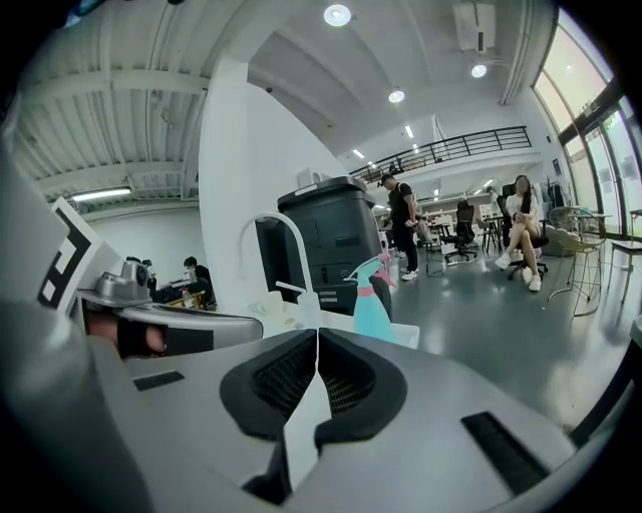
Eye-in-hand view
Could you work out the distance between pixel [222, 263] and the bottle at [371, 298] in mm?
635 millimetres
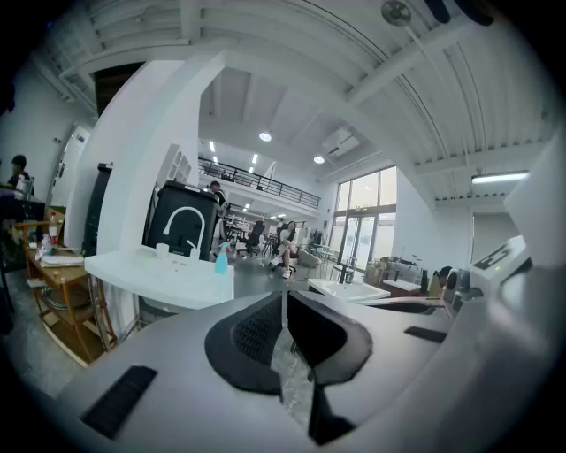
Could you work out the distance between pixel [338, 125] and the spray bottle at [220, 262] in mm?
5847 millimetres
